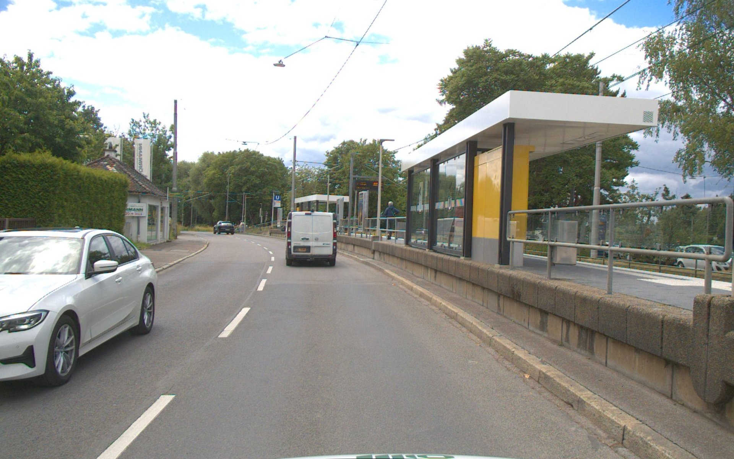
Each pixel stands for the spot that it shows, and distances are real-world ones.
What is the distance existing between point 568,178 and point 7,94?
31.8 metres

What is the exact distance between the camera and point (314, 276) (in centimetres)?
1879

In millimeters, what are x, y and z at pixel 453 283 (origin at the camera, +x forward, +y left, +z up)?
(13420, -1756, -1193)

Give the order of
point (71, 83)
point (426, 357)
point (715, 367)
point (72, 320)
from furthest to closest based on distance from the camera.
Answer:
1. point (71, 83)
2. point (426, 357)
3. point (72, 320)
4. point (715, 367)

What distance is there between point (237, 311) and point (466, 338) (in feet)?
14.6

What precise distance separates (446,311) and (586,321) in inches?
191

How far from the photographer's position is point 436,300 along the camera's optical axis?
485 inches

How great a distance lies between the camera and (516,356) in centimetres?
723

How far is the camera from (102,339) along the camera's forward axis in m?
6.84

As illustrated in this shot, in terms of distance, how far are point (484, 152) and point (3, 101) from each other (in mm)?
18400

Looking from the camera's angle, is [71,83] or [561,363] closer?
[561,363]

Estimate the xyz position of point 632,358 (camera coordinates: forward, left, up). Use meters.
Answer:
(5.82, -2.45, -1.19)

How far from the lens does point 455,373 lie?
6599 millimetres

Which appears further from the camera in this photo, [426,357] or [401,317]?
[401,317]

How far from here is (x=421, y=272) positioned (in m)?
17.1

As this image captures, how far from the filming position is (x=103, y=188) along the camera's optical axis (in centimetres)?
2095

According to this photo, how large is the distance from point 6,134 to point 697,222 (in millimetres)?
28738

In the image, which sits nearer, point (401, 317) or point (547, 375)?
point (547, 375)

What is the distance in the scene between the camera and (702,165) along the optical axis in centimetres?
2428

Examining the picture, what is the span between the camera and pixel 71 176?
58.1ft

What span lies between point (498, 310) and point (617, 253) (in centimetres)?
393

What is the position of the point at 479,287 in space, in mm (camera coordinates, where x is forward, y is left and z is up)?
(11389, -1973, -1082)

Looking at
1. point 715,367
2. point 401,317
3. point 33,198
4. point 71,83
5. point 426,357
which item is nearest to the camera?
point 715,367
